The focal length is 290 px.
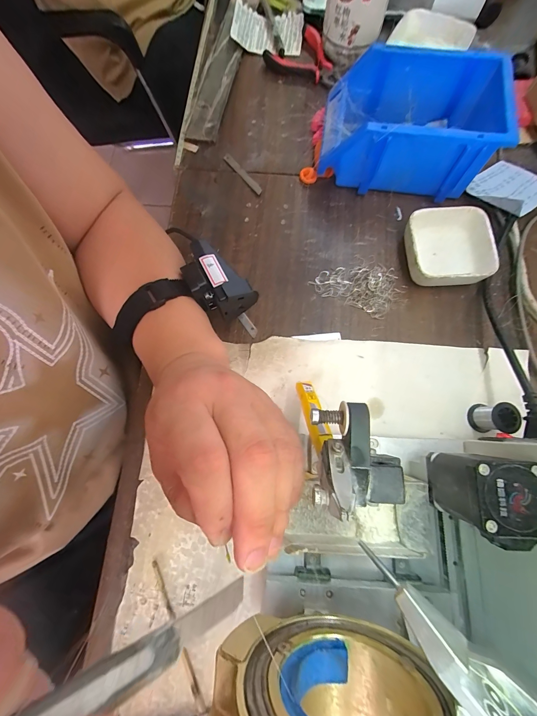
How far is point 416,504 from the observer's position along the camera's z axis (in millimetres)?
229

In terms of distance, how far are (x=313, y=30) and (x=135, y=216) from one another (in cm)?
39.6

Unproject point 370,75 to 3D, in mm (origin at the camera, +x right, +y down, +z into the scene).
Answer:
(116, -319, 331)

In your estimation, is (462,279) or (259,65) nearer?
(462,279)

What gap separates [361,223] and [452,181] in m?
0.103

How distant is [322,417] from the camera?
169mm

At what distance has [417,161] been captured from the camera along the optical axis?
31.4 cm

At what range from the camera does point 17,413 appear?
0.770ft

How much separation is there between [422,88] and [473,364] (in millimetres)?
327

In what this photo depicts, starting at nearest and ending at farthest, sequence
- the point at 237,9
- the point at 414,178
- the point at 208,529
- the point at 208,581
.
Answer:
the point at 208,529, the point at 208,581, the point at 414,178, the point at 237,9

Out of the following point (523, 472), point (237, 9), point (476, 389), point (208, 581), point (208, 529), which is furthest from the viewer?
point (237, 9)

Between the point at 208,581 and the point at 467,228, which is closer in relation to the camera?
the point at 208,581

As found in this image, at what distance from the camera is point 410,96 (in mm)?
349

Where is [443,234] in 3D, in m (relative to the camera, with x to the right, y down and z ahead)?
(0.199, -0.140, 0.333)

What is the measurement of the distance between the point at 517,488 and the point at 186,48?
0.989 metres

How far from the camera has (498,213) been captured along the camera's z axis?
341 mm

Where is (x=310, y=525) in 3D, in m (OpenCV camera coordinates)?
(0.036, 0.143, 0.250)

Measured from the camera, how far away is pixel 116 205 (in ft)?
0.921

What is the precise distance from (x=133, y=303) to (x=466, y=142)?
0.348 meters

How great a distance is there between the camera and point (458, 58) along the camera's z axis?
0.307 meters

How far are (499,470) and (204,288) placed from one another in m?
0.248

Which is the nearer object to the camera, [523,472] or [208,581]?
[523,472]

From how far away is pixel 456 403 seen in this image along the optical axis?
0.293m
